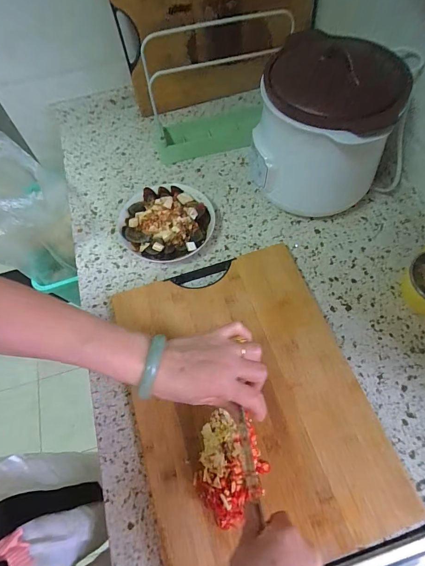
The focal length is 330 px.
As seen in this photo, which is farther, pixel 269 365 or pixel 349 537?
pixel 269 365

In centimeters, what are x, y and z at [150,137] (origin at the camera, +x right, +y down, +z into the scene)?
(-13.4, -31.3, 71.8)

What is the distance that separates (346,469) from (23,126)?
903 millimetres

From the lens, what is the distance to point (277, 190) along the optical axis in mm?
549

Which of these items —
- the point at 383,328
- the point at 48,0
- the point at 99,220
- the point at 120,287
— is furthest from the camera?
the point at 48,0

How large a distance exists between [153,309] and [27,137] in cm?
58.0

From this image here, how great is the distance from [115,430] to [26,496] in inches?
4.80

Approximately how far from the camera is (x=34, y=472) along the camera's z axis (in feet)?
1.393

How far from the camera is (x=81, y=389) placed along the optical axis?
1.263m

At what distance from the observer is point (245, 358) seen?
34.6 cm

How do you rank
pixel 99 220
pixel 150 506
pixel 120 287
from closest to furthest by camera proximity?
pixel 150 506 < pixel 120 287 < pixel 99 220

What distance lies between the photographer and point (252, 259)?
21.14 inches

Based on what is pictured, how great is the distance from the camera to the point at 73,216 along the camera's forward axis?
24.82 inches

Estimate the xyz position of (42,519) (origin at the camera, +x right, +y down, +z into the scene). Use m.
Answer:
(-0.176, 0.245, 0.341)

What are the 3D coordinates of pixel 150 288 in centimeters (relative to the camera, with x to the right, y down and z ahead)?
(-9.7, 0.8, 52.2)

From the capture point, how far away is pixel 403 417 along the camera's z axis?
435mm

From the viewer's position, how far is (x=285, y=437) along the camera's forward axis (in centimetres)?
41.1

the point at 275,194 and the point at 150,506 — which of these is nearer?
the point at 150,506

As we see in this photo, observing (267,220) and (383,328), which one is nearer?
(383,328)

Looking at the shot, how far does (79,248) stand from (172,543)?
1.519 ft

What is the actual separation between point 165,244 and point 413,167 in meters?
0.433

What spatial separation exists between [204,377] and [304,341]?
19.6 cm

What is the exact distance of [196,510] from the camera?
1.246ft
